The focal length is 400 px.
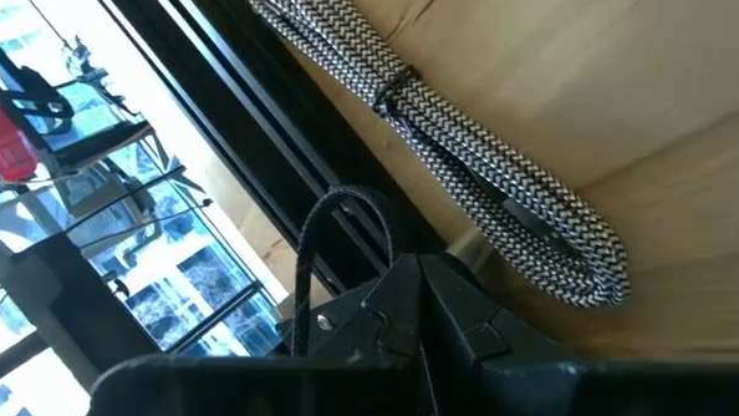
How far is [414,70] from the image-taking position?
0.422 feet

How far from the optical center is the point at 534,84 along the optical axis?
0.354 feet

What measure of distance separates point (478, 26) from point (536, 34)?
0.016 meters

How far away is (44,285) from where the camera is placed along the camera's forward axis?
1.508ft

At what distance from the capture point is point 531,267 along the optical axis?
123 millimetres

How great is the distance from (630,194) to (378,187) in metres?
0.089

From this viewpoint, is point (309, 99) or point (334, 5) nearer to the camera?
point (334, 5)

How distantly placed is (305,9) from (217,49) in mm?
59

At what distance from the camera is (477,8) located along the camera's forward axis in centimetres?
10.7

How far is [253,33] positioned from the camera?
0.165 metres

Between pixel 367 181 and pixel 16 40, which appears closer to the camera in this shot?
pixel 367 181

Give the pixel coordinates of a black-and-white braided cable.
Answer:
(474, 166)

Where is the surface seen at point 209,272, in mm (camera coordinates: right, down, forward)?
(-1085, 435, 2756)

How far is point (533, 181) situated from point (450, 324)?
5.9 centimetres

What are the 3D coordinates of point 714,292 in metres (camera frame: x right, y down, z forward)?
(0.093, 0.023, 0.105)

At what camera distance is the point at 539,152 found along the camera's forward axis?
0.118 meters

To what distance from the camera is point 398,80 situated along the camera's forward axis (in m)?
0.126
